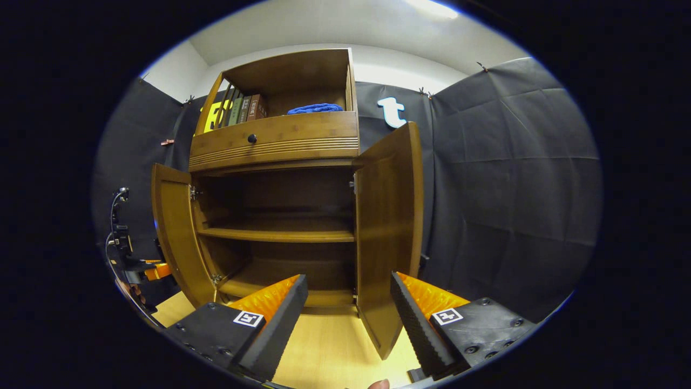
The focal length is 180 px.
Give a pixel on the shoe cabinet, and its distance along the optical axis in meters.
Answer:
(280, 146), 0.413 meters

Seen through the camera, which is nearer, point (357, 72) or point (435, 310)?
point (435, 310)

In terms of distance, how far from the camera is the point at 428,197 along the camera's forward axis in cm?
114.1

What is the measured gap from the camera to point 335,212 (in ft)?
2.72

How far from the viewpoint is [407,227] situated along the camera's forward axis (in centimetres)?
17.7

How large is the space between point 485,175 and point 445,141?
16.82 inches

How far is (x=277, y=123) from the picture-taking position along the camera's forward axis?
0.41 metres

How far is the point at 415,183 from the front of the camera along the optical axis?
6.25 inches

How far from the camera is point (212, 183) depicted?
514 millimetres

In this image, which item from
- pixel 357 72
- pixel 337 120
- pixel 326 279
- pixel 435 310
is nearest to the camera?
pixel 435 310

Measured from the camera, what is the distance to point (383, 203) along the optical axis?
0.825 feet

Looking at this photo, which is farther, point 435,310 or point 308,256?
point 308,256

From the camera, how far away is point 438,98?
100.9cm

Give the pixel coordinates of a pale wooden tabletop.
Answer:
[324, 351]

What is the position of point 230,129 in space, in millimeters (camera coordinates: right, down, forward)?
(-346, -233, 391)

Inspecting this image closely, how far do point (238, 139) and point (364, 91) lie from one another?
1.04m

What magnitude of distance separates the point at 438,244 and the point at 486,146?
811 millimetres

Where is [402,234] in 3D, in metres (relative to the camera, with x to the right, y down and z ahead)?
(0.064, 0.046, 0.187)

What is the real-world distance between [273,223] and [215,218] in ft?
0.81
